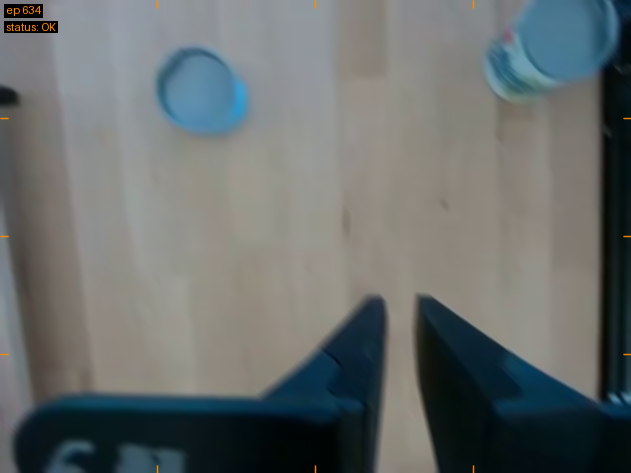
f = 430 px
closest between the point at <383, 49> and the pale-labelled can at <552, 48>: the pale-labelled can at <552, 48>
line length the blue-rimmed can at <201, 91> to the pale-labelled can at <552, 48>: 10.5 inches
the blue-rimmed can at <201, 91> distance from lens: 13.9 inches
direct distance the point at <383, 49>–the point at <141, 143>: 8.9 inches
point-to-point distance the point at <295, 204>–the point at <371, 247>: 3.1 inches
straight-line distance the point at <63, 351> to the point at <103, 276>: 3.2 inches
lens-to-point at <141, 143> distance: 15.2 inches
